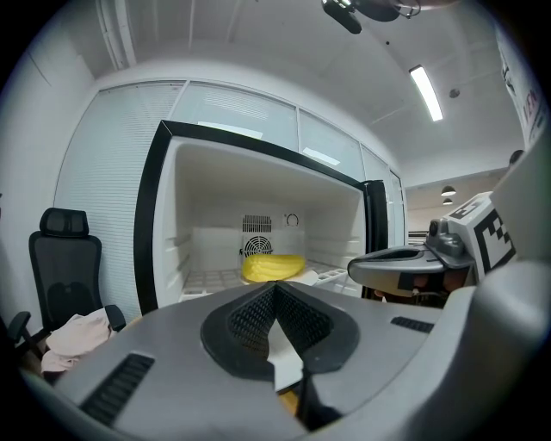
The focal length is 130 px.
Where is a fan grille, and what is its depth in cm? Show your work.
Pixel: (256, 245)
Edges: (244, 247), (270, 244)
Apparent span = sqrt((270 - 244)**2 + (247 - 244)**2) = 26 px
Real span ~ 7.5 cm
Depth = focal length * real span / apparent span = 130 * 7.5 / 26 = 37.5 cm
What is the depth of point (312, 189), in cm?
25.7
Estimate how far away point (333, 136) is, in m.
1.245
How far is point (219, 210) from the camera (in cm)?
31.5
